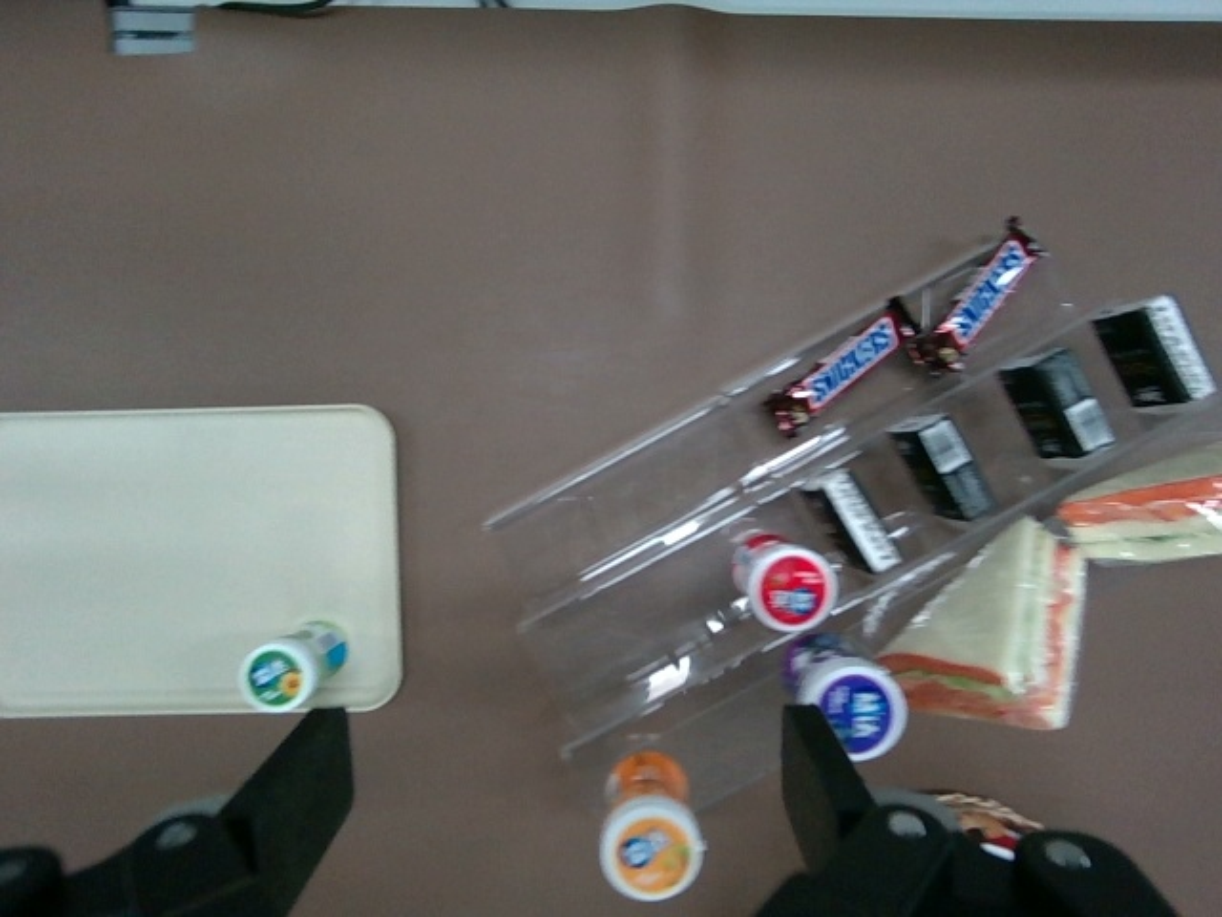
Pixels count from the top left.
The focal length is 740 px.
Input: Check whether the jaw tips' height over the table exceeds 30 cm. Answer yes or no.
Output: Yes
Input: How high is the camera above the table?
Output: 63.6 cm
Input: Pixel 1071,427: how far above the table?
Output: 13.2 cm
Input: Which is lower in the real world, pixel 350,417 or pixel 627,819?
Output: Pixel 350,417
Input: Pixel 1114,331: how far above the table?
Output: 9.0 cm
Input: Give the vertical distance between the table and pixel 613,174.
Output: 0.0 cm
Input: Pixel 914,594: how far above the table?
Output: 10.9 cm
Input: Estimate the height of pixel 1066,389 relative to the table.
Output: 13.0 cm
